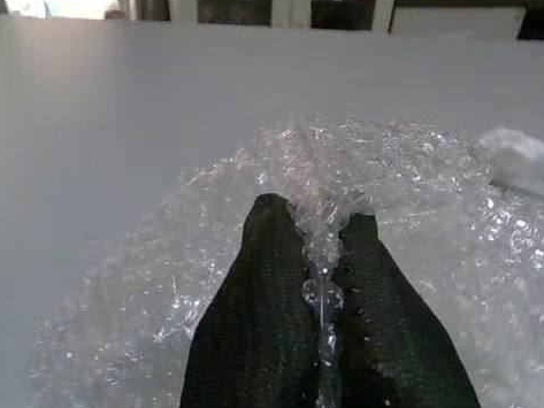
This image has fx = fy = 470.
- please estimate depth for the surface at x=353, y=395
Round it.
- about 6cm
- Give the depth of the surface at x=268, y=325 relative to the camera. Round it.
- about 6cm
- What's the depth to the surface at x=251, y=1? Round it.
- about 125cm
- Give me the difference in range between the surface at x=326, y=236 and the surface at x=472, y=392, the first being farther. Round it.
- about 3cm
- The surface at x=251, y=1 from the surface at x=268, y=325, distance? Round it.
- about 132cm
- Guess how far the surface at x=368, y=249 is from the lens. Round it.
- about 8cm
- What depth does the camera see the surface at x=236, y=262 at? Round it.
- about 8cm
